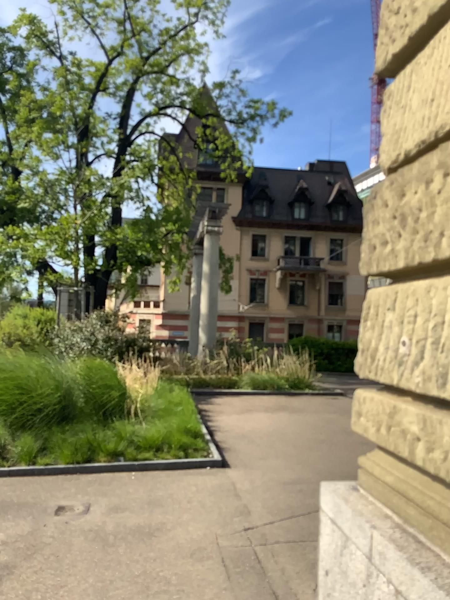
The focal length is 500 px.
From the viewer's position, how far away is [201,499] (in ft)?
14.0

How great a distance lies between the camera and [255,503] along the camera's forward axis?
4109 mm

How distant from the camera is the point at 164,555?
10.8ft

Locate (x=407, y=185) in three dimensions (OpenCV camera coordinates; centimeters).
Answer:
(75, -44, 204)

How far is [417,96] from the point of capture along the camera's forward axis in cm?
210

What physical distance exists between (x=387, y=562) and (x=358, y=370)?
835mm

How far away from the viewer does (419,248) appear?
2.01 m

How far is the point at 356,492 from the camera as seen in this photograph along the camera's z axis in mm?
2334

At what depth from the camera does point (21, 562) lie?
3.16 m

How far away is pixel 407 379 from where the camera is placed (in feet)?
6.56

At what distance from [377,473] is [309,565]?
49.8 inches

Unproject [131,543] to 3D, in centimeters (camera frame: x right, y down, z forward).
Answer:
(-64, 174, 345)

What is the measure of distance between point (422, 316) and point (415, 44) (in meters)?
1.17

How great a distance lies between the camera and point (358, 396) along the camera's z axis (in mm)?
2311

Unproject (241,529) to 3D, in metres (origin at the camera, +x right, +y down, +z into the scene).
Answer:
(0.13, 1.73, 3.65)
